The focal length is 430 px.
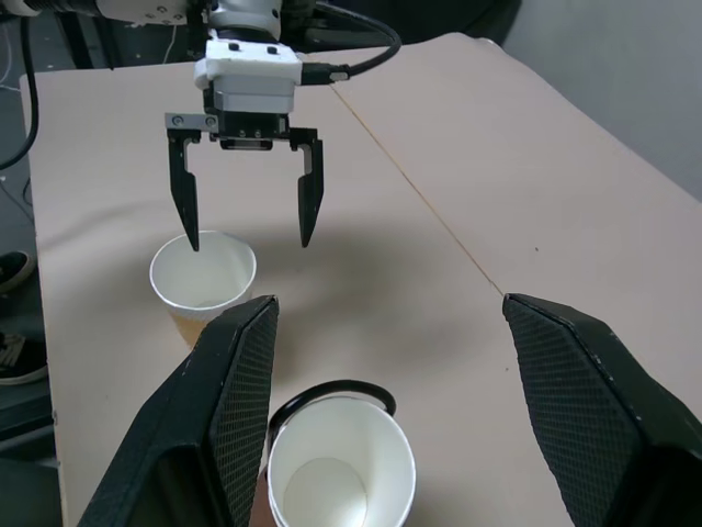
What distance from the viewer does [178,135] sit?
0.269 metres

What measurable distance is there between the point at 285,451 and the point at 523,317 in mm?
197

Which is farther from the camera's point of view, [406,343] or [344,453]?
[406,343]

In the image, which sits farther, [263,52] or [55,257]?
[55,257]

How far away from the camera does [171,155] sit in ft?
0.895

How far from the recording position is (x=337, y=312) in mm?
400

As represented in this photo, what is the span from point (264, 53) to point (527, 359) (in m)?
0.197

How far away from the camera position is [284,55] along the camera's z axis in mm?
222

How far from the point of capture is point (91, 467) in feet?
0.972

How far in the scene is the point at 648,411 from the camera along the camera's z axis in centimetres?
6.1

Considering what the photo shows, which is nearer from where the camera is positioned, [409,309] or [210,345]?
[210,345]

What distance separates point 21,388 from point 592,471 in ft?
4.161

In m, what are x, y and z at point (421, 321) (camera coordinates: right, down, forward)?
(0.072, 0.053, 0.409)

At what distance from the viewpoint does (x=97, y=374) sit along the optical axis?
0.336 meters

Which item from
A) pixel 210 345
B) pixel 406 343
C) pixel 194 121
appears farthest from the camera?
pixel 406 343

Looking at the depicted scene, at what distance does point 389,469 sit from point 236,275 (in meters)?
0.179

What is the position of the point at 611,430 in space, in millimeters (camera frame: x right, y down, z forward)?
(39, 25, 64)

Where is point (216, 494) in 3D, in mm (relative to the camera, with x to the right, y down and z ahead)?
(-19, 33, 63)

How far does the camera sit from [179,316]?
0.993 feet

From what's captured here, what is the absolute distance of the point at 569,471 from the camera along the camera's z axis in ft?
0.247

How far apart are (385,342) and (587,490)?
32.1 centimetres

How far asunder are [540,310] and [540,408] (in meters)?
0.020

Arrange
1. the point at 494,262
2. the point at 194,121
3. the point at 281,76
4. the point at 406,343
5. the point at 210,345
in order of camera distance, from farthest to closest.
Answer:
1. the point at 494,262
2. the point at 406,343
3. the point at 194,121
4. the point at 281,76
5. the point at 210,345
